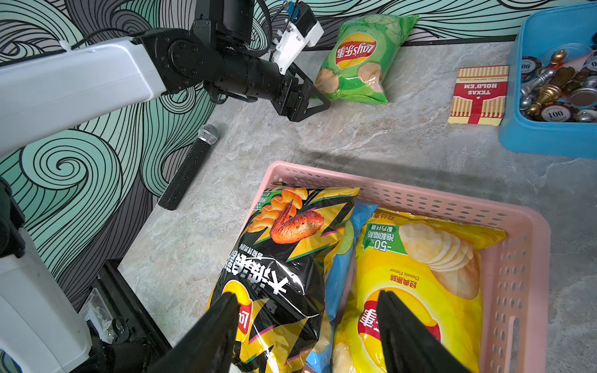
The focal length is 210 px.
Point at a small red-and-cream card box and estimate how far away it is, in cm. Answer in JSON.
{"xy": [482, 83], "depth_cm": 32.4}
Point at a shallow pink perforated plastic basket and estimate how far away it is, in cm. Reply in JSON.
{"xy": [515, 262], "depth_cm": 21.4}
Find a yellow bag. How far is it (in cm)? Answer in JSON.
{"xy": [417, 257], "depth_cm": 23.4}
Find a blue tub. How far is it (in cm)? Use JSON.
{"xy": [521, 131], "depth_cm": 26.1}
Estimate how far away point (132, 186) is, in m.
0.565
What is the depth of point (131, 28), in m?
0.494
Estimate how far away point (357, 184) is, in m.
0.298
